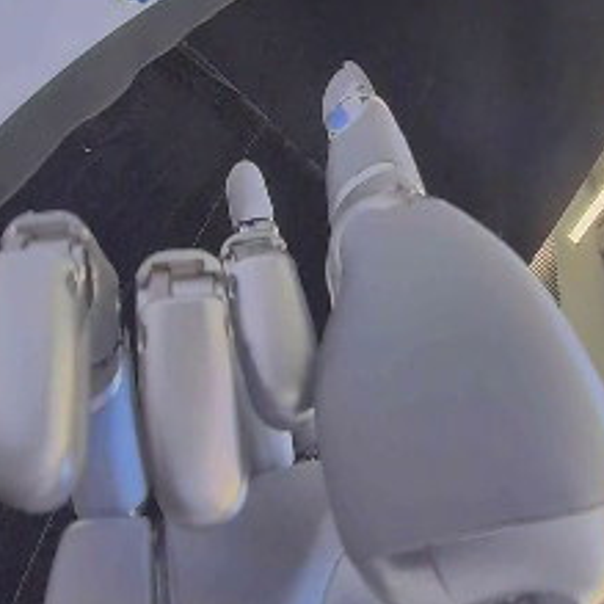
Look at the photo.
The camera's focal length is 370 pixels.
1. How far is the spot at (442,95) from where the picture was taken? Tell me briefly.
The depth is 34.2 inches.
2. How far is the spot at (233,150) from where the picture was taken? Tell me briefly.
The depth is 38.9 inches.
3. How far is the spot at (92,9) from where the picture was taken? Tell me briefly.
The depth is 8.0 inches.
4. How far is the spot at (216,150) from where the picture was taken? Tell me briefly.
The depth is 38.2 inches.
